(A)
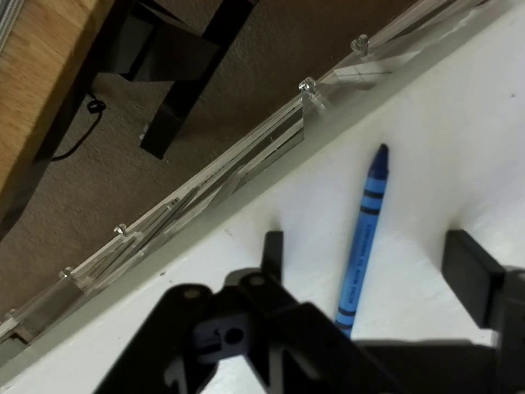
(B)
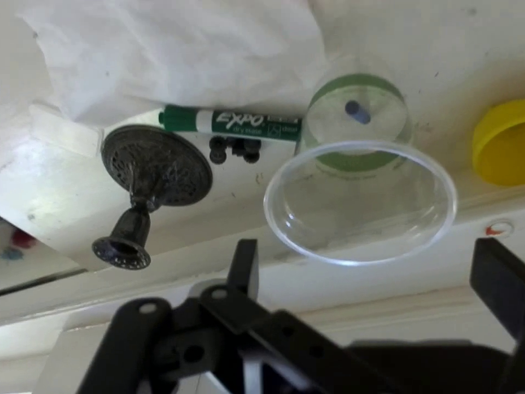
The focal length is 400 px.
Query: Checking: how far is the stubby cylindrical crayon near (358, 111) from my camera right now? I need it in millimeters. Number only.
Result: 228
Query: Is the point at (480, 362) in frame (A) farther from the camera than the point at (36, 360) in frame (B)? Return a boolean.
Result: false
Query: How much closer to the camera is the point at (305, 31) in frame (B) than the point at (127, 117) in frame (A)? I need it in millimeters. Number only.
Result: 887
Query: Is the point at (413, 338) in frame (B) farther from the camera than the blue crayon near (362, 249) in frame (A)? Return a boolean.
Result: true
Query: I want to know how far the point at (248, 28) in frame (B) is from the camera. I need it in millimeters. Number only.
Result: 240
